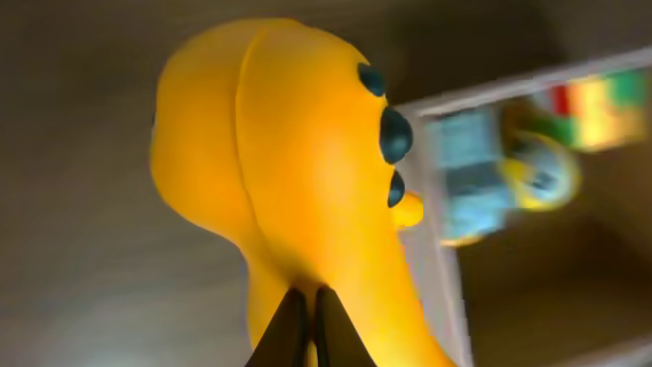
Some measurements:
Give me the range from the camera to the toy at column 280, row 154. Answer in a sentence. The distance between the camera and the toy at column 280, row 154 comes out to 8.2 cm.
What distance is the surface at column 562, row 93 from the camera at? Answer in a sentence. The surface at column 562, row 93 sits 27.5 cm from the camera.
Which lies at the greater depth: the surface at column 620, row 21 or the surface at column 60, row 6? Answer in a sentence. Out of the surface at column 620, row 21 and the surface at column 60, row 6, the one further from the camera is the surface at column 620, row 21.
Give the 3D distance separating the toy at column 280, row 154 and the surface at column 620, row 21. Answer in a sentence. The distance from the toy at column 280, row 154 to the surface at column 620, row 21 is 36.0 cm.
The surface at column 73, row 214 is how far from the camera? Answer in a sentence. The z-distance from the camera to the surface at column 73, row 214 is 27.7 cm.
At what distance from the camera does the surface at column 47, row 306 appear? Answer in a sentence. The depth of the surface at column 47, row 306 is 28.5 cm.
